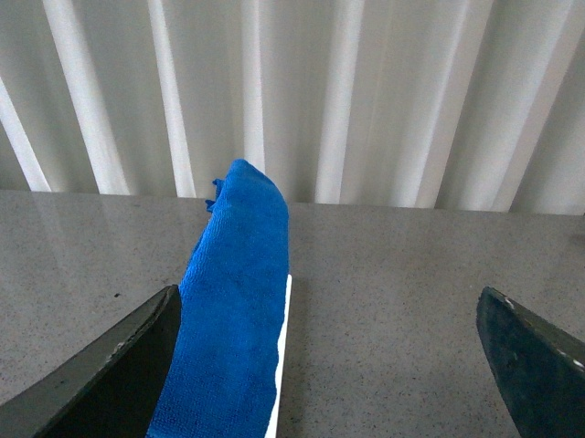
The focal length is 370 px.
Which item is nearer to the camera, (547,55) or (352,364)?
(352,364)

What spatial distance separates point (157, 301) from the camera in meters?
0.09

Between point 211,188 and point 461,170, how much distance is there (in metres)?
0.50

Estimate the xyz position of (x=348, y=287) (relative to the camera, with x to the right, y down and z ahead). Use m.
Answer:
(0.080, 0.090, 0.519)

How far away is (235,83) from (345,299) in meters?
0.41

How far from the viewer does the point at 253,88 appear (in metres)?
0.60

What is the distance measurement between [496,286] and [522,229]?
21.2 centimetres

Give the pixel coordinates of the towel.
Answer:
[233,311]

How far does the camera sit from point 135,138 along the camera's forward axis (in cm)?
68.9

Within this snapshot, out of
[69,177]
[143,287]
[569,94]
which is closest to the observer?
[143,287]

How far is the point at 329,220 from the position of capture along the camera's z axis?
680 millimetres

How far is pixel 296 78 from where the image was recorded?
60.7 cm

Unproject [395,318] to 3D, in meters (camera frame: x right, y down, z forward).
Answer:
(0.134, 0.123, 0.473)

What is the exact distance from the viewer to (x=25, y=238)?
23.60 inches

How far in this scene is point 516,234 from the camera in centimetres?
66.7

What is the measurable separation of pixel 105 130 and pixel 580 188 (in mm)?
908

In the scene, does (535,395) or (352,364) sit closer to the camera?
(535,395)

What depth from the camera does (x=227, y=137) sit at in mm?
692
